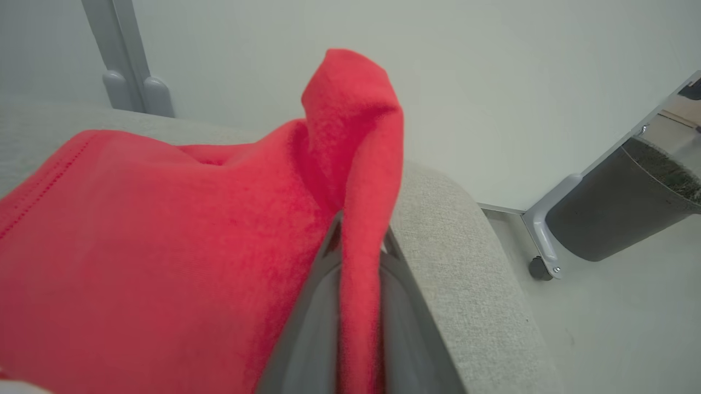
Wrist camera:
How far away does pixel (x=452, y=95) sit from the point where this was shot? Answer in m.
0.529 metres.
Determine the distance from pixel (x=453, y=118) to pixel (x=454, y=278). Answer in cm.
44.4 centimetres.
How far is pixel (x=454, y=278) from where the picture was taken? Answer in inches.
8.4 inches.
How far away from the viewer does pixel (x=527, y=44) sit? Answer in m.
0.460 metres.
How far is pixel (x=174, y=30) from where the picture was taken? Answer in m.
0.417 metres.
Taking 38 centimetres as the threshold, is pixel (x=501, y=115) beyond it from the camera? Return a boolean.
True
